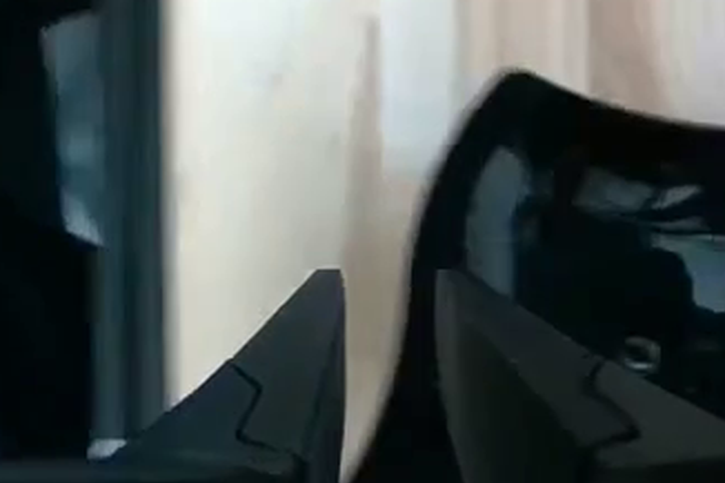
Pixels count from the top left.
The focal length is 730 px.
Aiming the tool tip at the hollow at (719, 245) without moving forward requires 2 in right and 0 in up.
